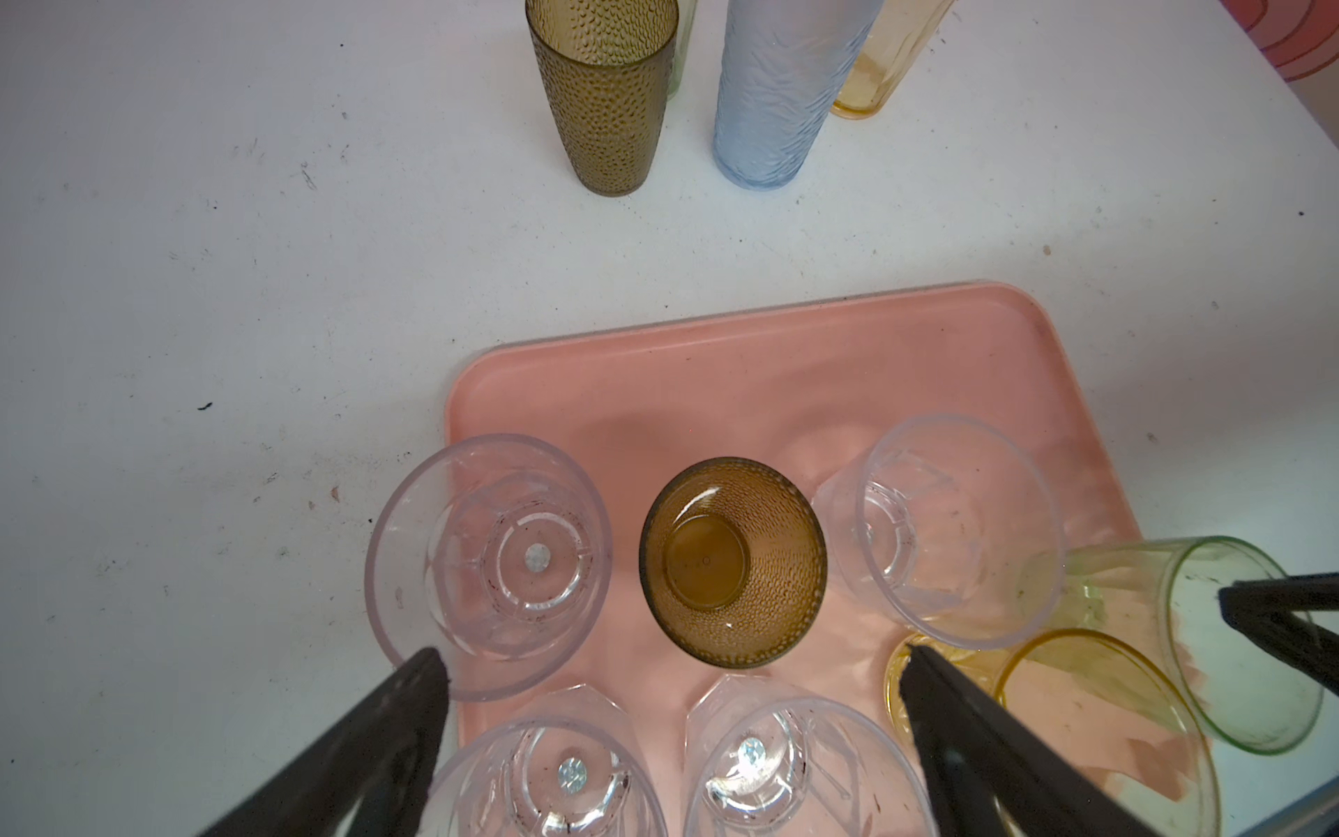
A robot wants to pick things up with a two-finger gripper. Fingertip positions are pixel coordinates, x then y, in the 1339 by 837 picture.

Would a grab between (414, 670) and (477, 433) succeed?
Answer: Yes

